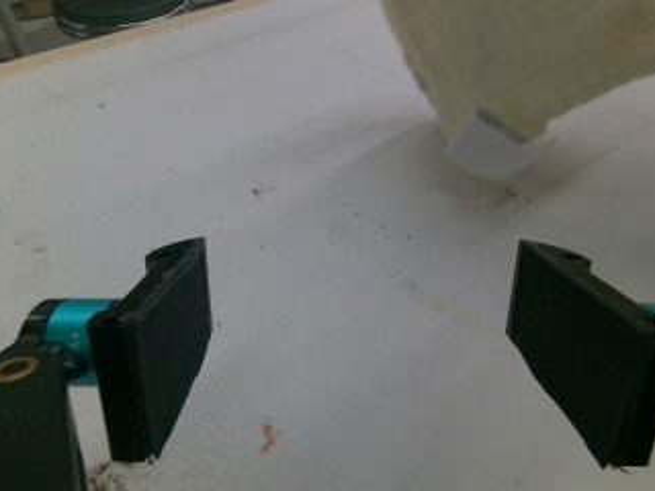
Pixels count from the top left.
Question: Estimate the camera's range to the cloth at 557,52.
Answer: Approx. 7.5 in

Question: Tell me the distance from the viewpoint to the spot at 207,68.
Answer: Approx. 14.3 in

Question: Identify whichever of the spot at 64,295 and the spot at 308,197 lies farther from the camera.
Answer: The spot at 308,197

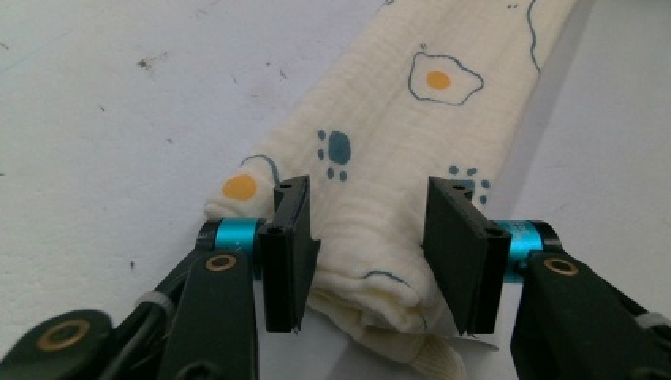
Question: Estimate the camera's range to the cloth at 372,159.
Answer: Approx. 4.8 in

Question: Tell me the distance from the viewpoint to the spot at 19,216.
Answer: Approx. 4.4 in

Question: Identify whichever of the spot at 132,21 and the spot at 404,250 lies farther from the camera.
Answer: The spot at 132,21

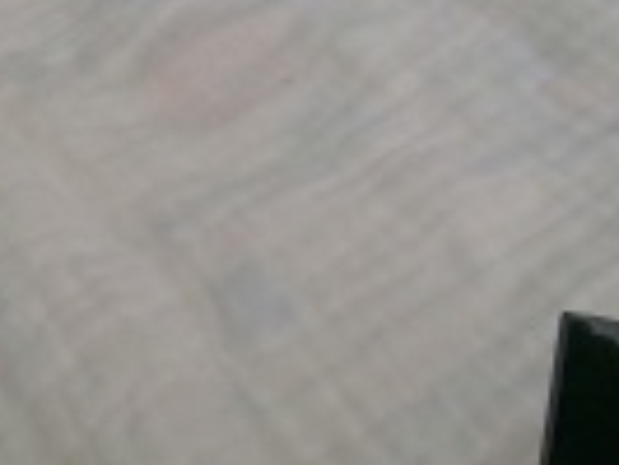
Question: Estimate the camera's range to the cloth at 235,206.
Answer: Approx. 7.8 in

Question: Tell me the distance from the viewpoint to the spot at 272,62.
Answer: Approx. 9.0 in

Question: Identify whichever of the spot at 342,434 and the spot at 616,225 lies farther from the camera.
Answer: The spot at 616,225

